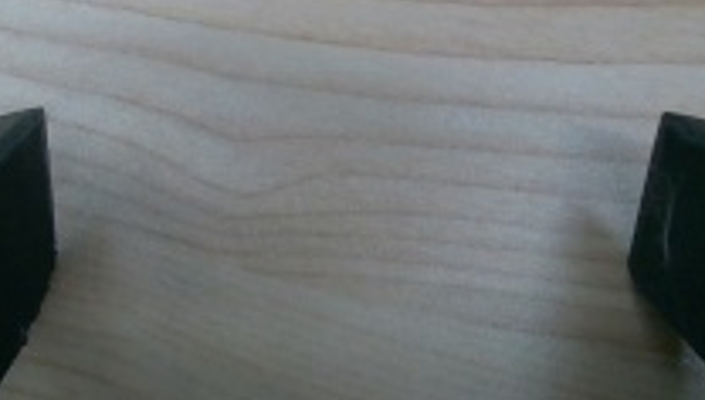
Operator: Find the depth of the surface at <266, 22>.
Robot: 11.8 centimetres or so.
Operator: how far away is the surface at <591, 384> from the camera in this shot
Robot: Roughly 10.6 centimetres from the viewpoint.
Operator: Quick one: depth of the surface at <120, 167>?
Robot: Close to 10.8 centimetres.
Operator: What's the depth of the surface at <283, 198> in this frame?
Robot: Somewhere near 10.9 centimetres.
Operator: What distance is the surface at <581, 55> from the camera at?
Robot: Around 12.1 centimetres.
